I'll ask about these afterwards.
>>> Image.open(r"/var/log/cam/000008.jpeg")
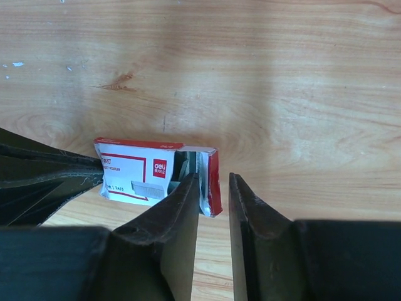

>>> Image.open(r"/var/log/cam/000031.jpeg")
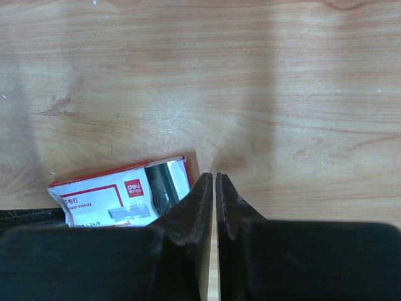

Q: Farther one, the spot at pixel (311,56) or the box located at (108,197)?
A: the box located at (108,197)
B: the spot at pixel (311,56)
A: A
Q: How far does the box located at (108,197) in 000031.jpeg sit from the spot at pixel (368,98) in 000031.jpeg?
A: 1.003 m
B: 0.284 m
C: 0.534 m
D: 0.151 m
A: D
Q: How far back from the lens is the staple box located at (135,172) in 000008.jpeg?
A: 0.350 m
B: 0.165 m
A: B
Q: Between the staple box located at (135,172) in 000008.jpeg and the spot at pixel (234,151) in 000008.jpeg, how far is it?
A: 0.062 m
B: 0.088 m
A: A
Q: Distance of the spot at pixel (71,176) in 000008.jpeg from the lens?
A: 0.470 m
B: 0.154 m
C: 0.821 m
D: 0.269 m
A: B
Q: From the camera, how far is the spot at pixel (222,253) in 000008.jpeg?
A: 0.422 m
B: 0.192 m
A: B
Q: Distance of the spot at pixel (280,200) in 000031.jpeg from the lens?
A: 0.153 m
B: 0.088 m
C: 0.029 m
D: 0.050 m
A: A
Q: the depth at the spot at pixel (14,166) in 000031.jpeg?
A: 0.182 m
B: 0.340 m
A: A
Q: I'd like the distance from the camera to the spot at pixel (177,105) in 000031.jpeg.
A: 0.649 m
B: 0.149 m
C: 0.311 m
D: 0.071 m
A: B
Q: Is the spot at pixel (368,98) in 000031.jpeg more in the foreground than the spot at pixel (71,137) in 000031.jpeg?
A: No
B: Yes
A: B
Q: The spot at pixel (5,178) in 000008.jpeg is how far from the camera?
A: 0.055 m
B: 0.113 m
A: B
